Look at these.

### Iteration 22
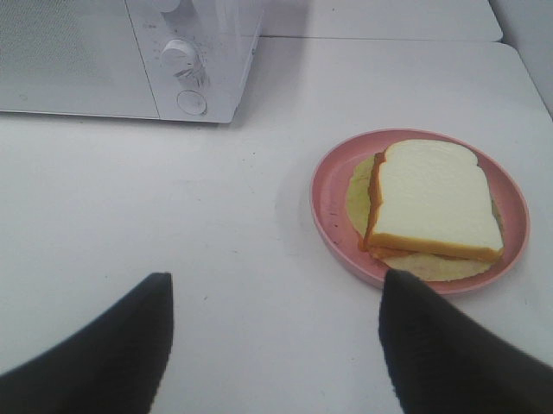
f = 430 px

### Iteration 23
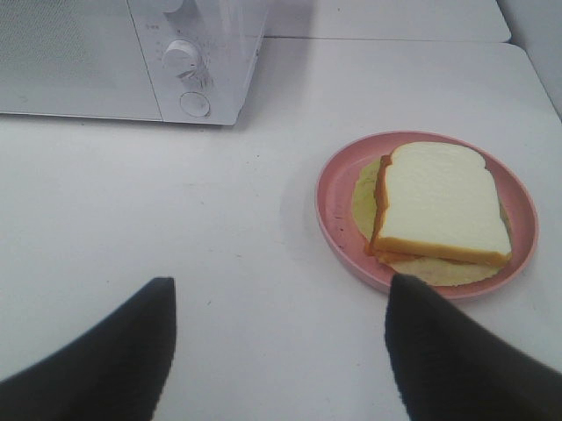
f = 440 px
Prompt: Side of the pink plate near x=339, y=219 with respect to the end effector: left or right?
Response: Right

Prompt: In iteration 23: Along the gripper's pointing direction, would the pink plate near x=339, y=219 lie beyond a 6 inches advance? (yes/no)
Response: Yes

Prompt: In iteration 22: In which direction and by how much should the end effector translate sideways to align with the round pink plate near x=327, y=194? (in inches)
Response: Right by 2.4 inches

